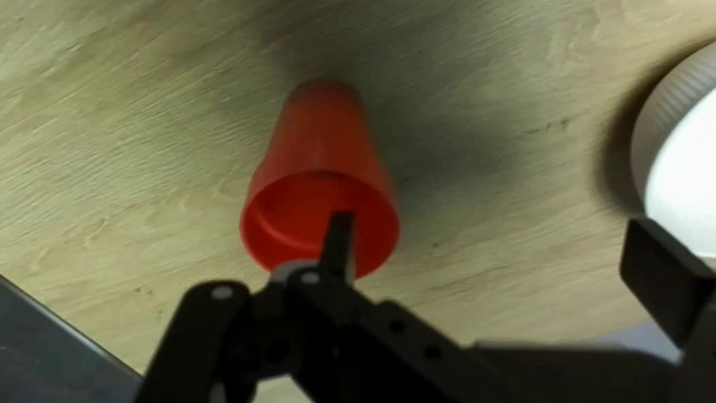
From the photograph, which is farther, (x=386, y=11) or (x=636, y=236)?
(x=386, y=11)

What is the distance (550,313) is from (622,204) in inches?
5.33

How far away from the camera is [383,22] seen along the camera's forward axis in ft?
0.942

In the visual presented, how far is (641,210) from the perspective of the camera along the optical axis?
0.392 metres

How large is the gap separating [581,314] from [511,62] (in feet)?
0.930

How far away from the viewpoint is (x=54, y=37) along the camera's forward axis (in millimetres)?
285

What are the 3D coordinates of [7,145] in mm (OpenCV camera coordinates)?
(-219, -35, 326)

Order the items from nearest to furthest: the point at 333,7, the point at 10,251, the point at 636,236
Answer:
the point at 636,236 < the point at 333,7 < the point at 10,251

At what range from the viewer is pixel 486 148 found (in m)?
0.346

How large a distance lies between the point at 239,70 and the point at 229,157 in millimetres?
64

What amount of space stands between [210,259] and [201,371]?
1.057 feet

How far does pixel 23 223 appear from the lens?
366mm

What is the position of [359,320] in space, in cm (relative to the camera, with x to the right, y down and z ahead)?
(0.0, 2.2, 9.4)

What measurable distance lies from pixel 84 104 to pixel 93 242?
0.116m

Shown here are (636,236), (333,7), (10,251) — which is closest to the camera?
(636,236)

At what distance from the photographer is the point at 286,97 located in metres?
0.314

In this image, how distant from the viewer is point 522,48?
301 mm

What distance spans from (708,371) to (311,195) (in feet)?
0.708

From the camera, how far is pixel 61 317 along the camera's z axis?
0.432m

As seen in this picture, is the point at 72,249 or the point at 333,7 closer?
the point at 333,7

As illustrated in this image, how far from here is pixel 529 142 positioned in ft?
1.130

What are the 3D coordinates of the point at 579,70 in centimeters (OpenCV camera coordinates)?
(14.2, -8.4, 31.2)

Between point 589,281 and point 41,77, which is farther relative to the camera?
point 589,281
